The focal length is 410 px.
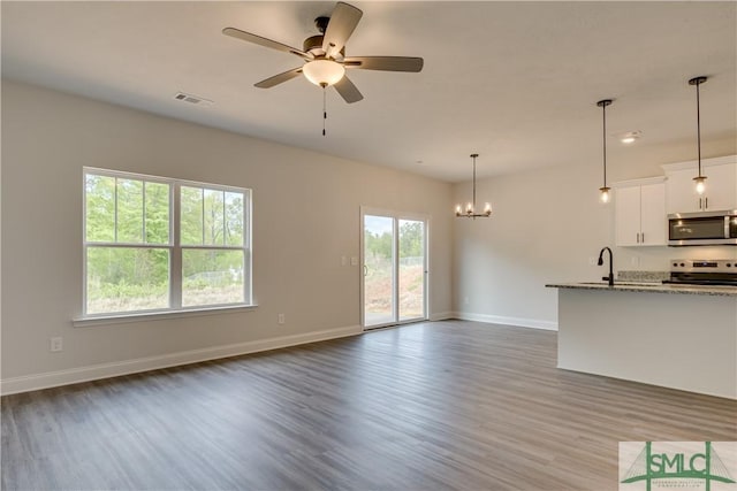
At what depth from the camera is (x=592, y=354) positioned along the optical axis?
434 cm

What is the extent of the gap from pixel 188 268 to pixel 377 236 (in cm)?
325

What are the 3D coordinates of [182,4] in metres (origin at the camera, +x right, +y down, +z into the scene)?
(-1.17, -1.52, 2.59)

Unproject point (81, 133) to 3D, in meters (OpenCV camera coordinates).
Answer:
(-2.87, -1.11, 4.12)

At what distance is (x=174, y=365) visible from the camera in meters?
4.66

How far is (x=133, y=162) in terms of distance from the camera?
4.45 metres

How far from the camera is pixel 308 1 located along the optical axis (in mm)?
2543

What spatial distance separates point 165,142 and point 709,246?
6980 mm

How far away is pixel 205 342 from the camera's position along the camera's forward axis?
496cm

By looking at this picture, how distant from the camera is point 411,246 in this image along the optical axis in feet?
25.5

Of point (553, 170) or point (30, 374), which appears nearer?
point (30, 374)

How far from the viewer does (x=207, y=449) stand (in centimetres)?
261

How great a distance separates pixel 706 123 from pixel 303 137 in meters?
4.82

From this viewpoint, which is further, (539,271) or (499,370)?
(539,271)

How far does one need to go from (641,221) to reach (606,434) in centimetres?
414

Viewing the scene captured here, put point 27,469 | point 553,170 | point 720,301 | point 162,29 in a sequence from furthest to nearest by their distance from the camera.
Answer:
point 553,170
point 720,301
point 162,29
point 27,469

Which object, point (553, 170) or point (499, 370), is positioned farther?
point (553, 170)

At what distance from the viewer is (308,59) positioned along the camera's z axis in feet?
8.63

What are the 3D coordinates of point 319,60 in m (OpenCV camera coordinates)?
(-0.31, -1.16, 2.58)

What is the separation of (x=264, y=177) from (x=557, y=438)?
4.47 m

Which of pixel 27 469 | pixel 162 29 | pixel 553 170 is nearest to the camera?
pixel 27 469

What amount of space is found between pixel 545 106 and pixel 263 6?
3003mm

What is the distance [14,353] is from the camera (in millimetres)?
3707
